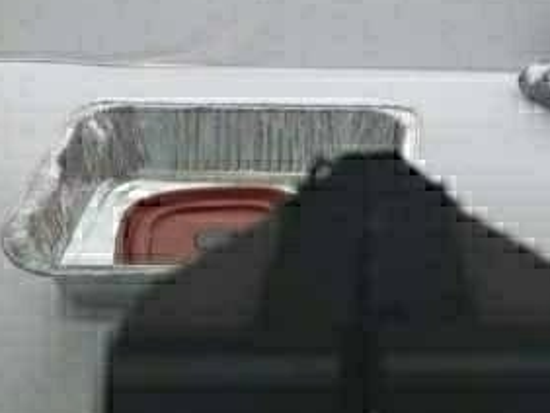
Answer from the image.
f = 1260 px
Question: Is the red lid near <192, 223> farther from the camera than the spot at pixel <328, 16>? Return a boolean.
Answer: false

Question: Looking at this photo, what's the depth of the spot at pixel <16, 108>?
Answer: about 115.6 cm

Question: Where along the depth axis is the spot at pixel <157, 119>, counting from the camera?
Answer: about 101.5 cm

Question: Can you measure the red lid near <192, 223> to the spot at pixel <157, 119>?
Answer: about 11.2 cm

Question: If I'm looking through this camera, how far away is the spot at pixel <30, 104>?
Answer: about 115.9 cm

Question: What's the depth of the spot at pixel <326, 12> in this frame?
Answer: about 117.1 cm

